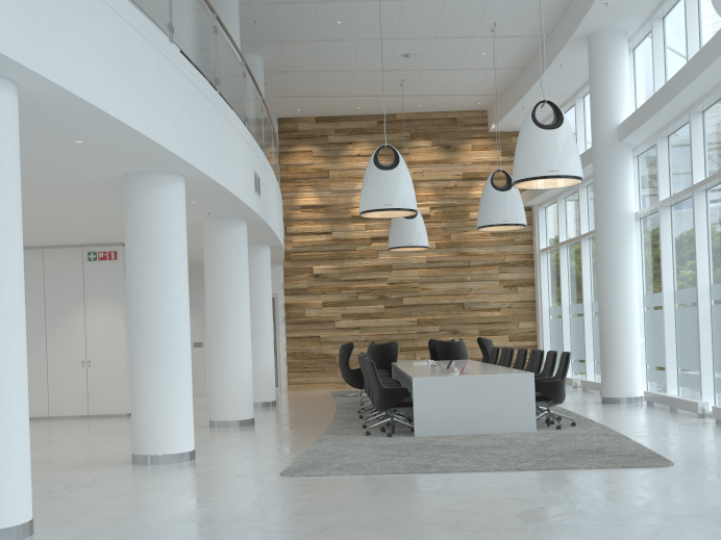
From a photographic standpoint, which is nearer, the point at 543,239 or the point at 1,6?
the point at 1,6

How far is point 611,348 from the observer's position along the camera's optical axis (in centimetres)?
1503

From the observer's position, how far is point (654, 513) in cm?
608

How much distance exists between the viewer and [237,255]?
45.2ft

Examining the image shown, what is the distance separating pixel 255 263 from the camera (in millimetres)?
17530

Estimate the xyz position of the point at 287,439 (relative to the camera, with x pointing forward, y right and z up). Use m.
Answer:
(11.60, -0.93, -2.15)

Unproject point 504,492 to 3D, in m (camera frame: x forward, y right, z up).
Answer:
(7.12, 1.13, -1.75)

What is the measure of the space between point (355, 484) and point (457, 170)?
1570 cm

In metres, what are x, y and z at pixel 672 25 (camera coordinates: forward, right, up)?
(14.13, 4.73, 3.70)

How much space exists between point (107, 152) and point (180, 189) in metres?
1.32

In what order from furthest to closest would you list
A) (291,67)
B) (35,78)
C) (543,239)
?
(543,239) → (291,67) → (35,78)

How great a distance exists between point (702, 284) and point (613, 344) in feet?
8.51

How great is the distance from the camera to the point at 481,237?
22620 millimetres

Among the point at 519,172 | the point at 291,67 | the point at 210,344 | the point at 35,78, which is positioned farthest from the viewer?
the point at 291,67

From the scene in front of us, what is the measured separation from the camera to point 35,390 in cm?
1651

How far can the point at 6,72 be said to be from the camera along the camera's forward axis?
6253 millimetres

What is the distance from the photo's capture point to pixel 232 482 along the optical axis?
8.25 m

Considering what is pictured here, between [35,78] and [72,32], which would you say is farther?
[72,32]

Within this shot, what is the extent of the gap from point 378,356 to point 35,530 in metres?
12.1

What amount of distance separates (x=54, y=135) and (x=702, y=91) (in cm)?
817

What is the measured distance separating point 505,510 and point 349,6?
1097 centimetres

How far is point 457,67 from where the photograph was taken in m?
19.1
